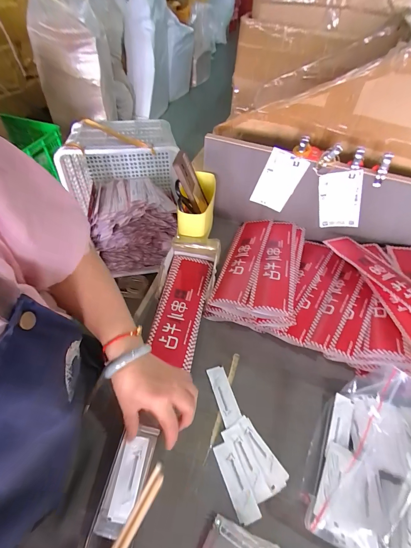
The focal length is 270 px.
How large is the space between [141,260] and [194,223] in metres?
0.803

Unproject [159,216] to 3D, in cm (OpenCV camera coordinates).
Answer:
(-20.5, -25.2, 117.2)

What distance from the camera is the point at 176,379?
36.0cm

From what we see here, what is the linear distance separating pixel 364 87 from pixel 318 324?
1.423 feet

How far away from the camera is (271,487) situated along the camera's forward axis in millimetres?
364

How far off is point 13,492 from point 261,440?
30.6cm

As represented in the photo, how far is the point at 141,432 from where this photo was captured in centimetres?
38.0

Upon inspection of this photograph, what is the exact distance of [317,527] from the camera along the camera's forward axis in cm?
31.4

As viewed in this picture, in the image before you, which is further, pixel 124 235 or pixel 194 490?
pixel 124 235

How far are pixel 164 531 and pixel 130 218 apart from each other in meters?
1.012

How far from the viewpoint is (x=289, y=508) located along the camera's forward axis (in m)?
0.355

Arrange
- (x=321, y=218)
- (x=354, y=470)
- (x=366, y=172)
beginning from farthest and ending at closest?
(x=321, y=218)
(x=366, y=172)
(x=354, y=470)

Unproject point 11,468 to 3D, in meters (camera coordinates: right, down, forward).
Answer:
(-0.158, 0.158, 0.217)

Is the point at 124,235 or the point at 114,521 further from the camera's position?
the point at 124,235

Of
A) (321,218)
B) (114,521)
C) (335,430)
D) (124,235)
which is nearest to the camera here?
(114,521)

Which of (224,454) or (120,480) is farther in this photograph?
(224,454)

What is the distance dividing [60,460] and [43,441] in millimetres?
45

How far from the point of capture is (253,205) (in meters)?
0.634

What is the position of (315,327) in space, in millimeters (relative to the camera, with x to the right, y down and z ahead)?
(199, 96, 483)

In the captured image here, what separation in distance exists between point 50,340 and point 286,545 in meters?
0.381

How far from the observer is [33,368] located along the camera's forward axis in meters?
0.234

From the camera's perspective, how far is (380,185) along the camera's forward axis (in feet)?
1.663

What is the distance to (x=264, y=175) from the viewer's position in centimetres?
56.6
